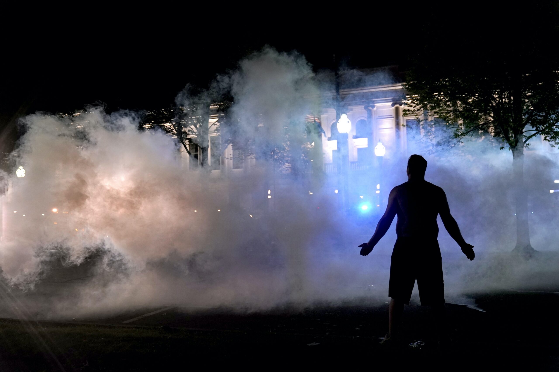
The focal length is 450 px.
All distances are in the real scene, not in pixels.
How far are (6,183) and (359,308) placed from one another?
8842mm

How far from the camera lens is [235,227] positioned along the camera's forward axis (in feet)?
27.9

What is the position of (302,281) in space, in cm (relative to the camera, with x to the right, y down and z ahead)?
(39, 162, 766)

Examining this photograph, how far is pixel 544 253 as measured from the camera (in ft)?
40.3

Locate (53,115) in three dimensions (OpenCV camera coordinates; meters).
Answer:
(-4.54, -1.43, 9.03)

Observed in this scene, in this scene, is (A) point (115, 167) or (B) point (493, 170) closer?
(A) point (115, 167)

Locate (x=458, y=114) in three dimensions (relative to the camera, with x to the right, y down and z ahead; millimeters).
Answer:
(5589, -2237, 14031)

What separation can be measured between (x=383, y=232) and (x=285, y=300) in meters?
2.97

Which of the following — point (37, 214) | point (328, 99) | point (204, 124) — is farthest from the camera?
point (328, 99)

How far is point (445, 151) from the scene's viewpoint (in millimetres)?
14391

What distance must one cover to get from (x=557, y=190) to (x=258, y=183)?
11.1m

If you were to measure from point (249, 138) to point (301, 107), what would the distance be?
131 cm

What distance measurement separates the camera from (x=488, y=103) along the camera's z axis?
13.5 m

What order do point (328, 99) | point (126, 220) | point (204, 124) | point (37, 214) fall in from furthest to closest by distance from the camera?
point (328, 99)
point (204, 124)
point (37, 214)
point (126, 220)

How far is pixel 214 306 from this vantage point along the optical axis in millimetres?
6648

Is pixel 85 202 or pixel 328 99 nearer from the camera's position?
pixel 85 202

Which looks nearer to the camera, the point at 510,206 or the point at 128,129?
the point at 128,129

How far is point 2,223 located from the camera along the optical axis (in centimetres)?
1112

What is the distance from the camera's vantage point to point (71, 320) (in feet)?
19.9

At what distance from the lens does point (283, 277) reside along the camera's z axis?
7832 mm

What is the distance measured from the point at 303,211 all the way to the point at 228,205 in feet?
4.75

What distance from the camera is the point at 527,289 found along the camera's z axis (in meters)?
7.40

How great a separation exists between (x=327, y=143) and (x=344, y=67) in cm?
925
